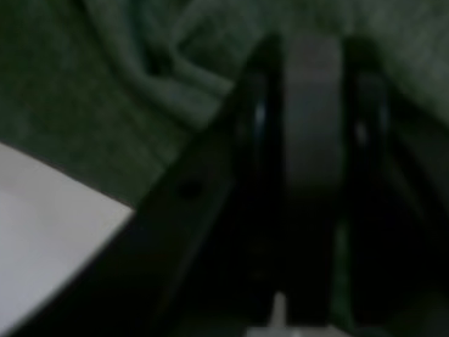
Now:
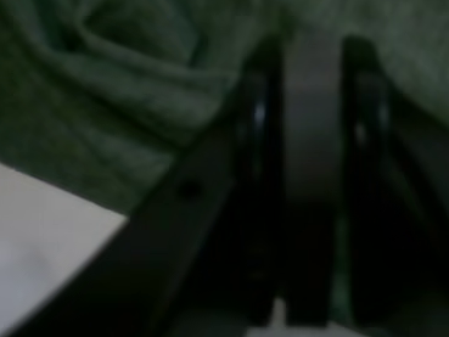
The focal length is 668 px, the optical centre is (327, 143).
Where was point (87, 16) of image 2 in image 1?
[180, 41]
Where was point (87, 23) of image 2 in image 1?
[179, 48]
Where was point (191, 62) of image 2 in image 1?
hidden
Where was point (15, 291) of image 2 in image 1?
hidden
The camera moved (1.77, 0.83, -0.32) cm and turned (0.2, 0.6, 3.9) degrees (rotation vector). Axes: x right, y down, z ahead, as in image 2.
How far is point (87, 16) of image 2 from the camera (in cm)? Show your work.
Match in image 1: (180, 41)
Lens distortion: small
Corrected for the turn = (180, 41) rotated by (-0.2, -0.6, -3.9) degrees = (166, 54)
Shift in x = 166 - 87 = 79 px
Pixels from centre = 166 - 327 = -161 px
Depth = (focal length * move right - pixels from centre * move ahead) / shift = (668 * 1.77 - (-161) * (-0.32)) / 79 = (1182.36 - 51.52) / 79 = 1130.84 / 79 = 14.3 cm
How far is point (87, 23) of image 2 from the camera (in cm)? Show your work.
Match in image 1: (179, 48)
Lens distortion: small
Corrected for the turn = (179, 48) rotated by (-0.2, -0.6, -3.9) degrees = (166, 61)
Shift in x = 166 - 87 = 79 px
Pixels from centre = 166 - 327 = -161 px
Depth = (focal length * move right - pixels from centre * move ahead) / shift = (668 * 1.77 - (-161) * (-0.32)) / 79 = (1182.36 - 51.52) / 79 = 1130.84 / 79 = 14.3 cm
